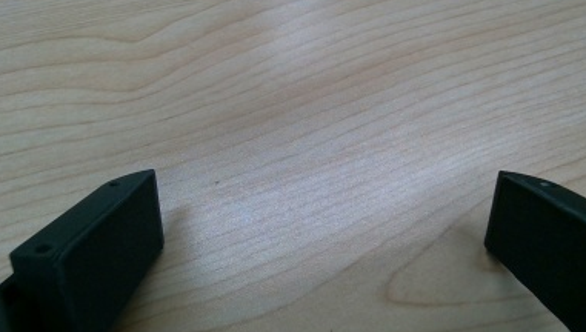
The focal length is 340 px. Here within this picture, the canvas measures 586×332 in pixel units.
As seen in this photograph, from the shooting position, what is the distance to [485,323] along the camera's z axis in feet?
0.285

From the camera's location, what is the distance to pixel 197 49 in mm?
129

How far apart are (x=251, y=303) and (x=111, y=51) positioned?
0.355 feet

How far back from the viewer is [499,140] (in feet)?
0.363

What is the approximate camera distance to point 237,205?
10.1 cm

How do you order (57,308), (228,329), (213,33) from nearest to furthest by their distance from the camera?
(57,308)
(228,329)
(213,33)

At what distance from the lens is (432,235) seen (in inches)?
3.81

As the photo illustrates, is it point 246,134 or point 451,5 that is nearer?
point 246,134

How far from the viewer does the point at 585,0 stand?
140mm

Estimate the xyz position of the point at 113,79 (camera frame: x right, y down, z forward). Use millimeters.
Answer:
(-67, -32, 123)

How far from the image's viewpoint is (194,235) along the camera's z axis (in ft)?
0.319

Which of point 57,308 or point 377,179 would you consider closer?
point 57,308

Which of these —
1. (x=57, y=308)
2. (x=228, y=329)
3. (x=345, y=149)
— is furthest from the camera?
(x=345, y=149)

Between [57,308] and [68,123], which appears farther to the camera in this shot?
[68,123]

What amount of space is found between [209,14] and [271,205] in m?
0.088

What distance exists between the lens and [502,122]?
0.374ft

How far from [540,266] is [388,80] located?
0.076 metres

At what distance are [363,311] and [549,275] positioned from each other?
43 millimetres

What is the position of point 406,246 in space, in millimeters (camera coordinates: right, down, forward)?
(33, 23, 96)

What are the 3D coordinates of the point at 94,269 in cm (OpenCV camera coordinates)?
(-3.7, 1.9, 6.2)

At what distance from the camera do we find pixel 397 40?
0.130 m

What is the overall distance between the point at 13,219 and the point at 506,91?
6.62 inches

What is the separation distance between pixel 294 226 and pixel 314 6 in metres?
0.094
